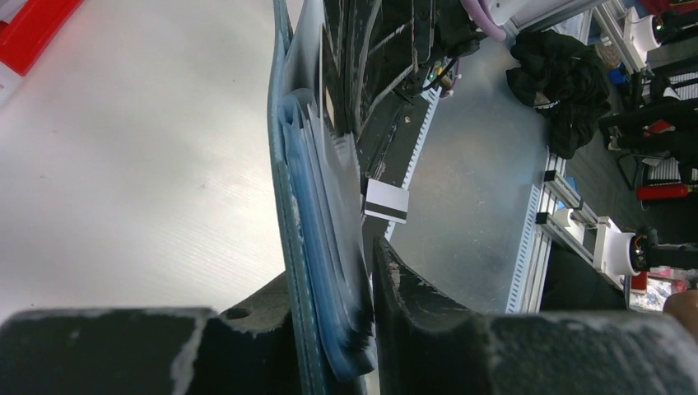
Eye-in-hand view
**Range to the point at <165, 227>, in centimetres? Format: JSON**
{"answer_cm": 37.5}

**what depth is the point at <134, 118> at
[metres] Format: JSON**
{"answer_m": 0.365}

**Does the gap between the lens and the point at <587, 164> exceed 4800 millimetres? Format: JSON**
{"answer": false}

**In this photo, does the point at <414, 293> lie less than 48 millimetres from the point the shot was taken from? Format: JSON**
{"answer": false}

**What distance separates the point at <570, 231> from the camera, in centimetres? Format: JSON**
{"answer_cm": 85.3}

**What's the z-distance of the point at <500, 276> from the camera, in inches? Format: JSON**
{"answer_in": 27.9}

